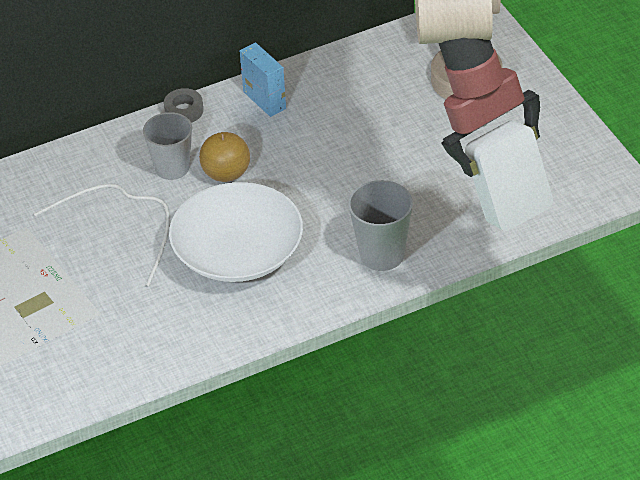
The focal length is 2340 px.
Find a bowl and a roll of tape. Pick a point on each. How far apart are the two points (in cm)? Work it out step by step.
Bowl: at (236, 231), depth ≈ 330.5 cm
Roll of tape: at (185, 99), depth ≈ 349.6 cm
Offset across the image ≈ 21.5 cm
Depth offset = 349.6 - 330.5 = 19.1 cm
Distance = √(offset across the image² + depth offset²) = √(21.5² + 19.1²) = 28.8 cm
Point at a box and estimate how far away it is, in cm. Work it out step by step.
Location: (263, 79)
Opposite edges: (260, 47), (266, 113)
Size in pixels = √((266 - 260)² + (113 - 47)²) = 66 px
Actual size ≈ 10.1 cm
Depth = focal length × actual size / size in pixels = 2340 × 10.1 / 66 = 358.1 cm
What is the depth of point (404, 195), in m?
3.21
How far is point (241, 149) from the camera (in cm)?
334.6
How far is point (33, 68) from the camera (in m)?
3.73
